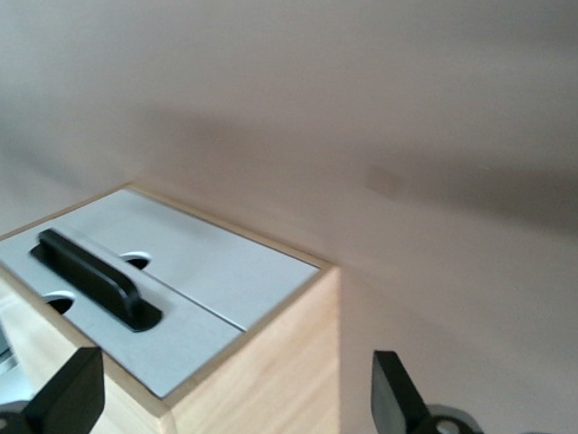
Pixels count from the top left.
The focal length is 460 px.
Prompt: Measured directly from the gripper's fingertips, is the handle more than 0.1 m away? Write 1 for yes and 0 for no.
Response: 1

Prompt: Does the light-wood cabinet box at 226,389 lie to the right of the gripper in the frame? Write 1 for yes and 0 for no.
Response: 0

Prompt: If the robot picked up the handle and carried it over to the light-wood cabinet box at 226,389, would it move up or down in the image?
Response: Down

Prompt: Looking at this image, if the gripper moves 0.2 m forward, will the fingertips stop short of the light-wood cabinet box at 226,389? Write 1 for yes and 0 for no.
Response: 0

